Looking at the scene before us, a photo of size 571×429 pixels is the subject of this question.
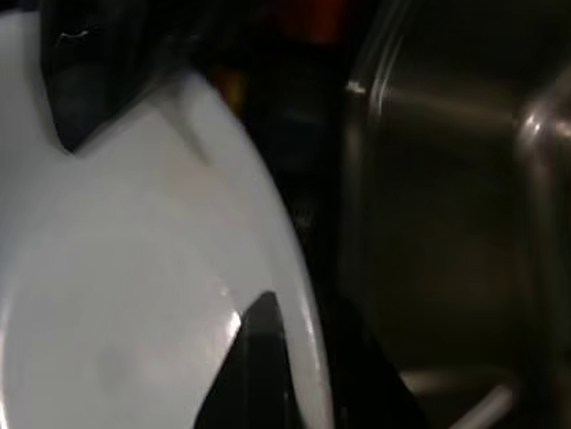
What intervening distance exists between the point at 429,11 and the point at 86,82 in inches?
19.52

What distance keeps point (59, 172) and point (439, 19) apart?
1.563 feet

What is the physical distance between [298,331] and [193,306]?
0.168 ft

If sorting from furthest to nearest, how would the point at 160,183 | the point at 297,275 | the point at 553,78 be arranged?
the point at 553,78 → the point at 160,183 → the point at 297,275

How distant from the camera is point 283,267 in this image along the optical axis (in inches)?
3.02

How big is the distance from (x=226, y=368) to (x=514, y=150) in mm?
604

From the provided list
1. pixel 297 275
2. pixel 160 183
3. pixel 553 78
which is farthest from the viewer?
pixel 553 78

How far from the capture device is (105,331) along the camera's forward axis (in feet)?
0.438

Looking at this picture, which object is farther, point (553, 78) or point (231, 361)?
point (553, 78)

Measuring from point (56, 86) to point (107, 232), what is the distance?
1.85 inches

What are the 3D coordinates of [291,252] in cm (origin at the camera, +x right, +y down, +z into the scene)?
(0.1, 0.5, 7.8)

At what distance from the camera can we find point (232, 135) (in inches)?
3.38

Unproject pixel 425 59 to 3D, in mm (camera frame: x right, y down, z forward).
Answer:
(140, -156, 568)

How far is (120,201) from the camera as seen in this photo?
128 mm

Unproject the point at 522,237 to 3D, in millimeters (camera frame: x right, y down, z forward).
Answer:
(250, 24, 597)

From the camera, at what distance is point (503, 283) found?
56.8cm

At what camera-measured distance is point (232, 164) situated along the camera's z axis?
83 millimetres

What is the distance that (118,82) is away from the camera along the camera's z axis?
87mm

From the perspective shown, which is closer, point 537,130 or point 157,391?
point 157,391

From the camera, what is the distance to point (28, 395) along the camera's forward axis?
14.3 centimetres

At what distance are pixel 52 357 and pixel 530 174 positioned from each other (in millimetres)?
579

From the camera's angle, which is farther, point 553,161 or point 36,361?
point 553,161

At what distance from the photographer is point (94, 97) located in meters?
0.092
